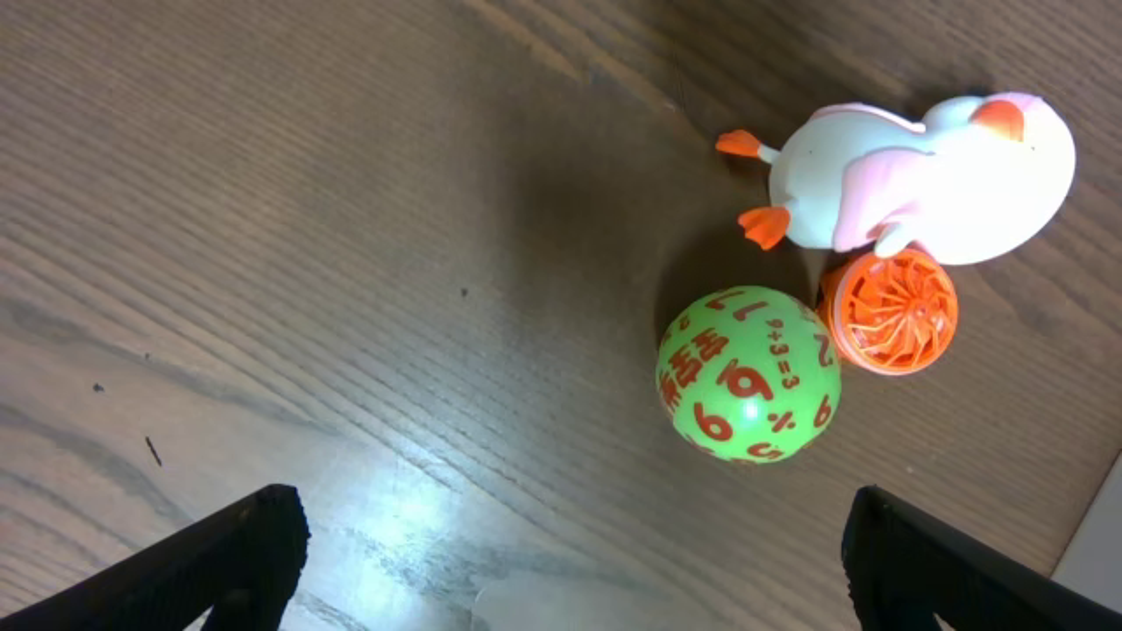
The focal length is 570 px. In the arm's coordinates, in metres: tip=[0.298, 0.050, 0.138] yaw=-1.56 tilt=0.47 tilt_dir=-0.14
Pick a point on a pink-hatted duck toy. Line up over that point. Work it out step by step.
Pink-hatted duck toy: pixel (949, 183)
Going straight down, the gripper lands at: (535, 395)
Offset right in the picture: about 0.149 m
Offset up in the picture: about 0.083 m
Picture right, in the arm's axes = (cos(yaw), sin(yaw)) = (cos(-1.56), sin(-1.56)) = (0.011, -1.000)
Picture up, in the arm's axes = (-sin(yaw), cos(yaw)) = (1.000, 0.011)
Move = offset right * picture right + offset up * picture up = 0.149 * (0.011, -1.000) + 0.083 * (1.000, 0.011) = (0.085, -0.148) m
New position = tip + move = (0.298, 0.050) + (0.085, -0.148) = (0.383, -0.098) m
Length of the move = sqrt(0.085^2 + (-0.148)^2) = 0.171 m
Lined up before moving (within 0.02 m)? 0.171 >= 0.02, so no
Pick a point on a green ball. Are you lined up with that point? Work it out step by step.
Green ball: pixel (749, 367)
Going straight down, the gripper lands at: (535, 395)
Offset right in the picture: about 0.067 m
Offset up in the picture: about 0.017 m
Picture right, in the arm's axes = (cos(yaw), sin(yaw)) = (cos(-1.56), sin(-1.56)) = (0.011, -1.000)
Picture up, in the arm's axes = (-sin(yaw), cos(yaw)) = (1.000, 0.011)
Move = offset right * picture right + offset up * picture up = 0.067 * (0.011, -1.000) + 0.017 * (1.000, 0.011) = (0.018, -0.067) m
New position = tip + move = (0.298, 0.050) + (0.018, -0.067) = (0.316, -0.017) m
Length of the move = sqrt(0.018^2 + (-0.067)^2) = 0.069 m
Lined up (within 0.02 m)? 0.069 >= 0.02, so no
